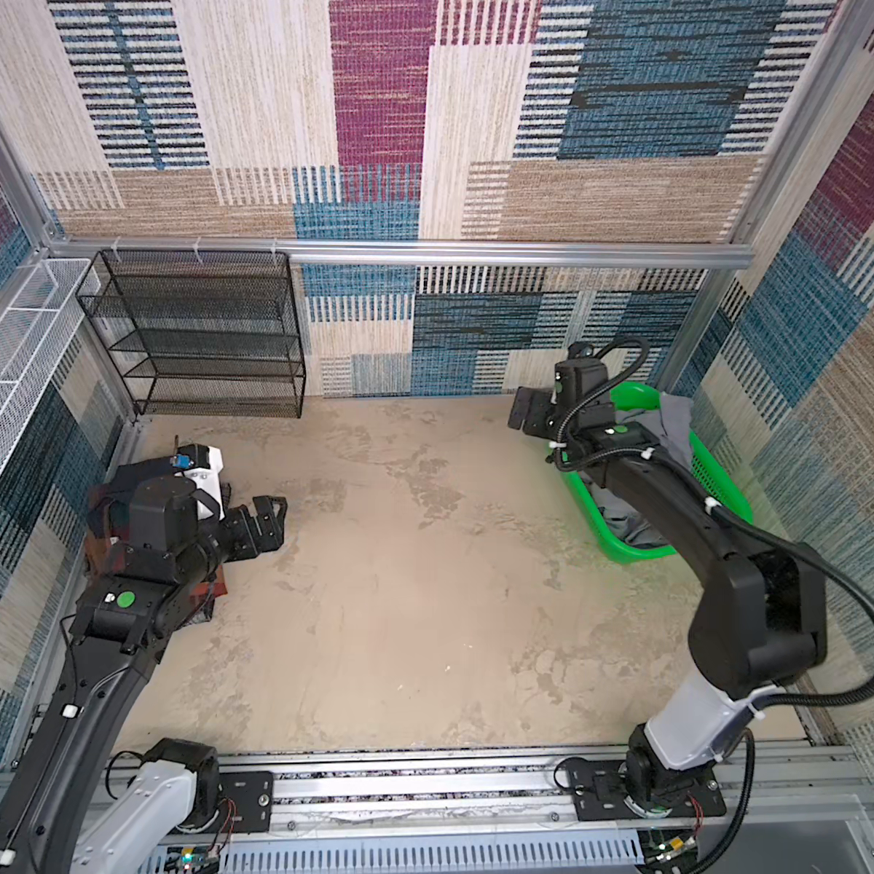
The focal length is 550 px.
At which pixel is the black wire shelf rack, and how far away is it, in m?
(237, 349), 1.168 m
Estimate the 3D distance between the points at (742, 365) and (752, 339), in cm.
5.1
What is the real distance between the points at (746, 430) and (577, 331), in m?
0.365
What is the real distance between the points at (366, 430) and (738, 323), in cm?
72.8
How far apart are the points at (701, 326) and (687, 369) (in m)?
0.112
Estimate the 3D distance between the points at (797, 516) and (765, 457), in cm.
11.5
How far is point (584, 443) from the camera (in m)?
0.667
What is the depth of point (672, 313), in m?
1.116
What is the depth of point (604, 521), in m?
0.919
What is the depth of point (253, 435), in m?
1.179
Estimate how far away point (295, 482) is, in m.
1.094
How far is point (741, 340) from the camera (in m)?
1.000
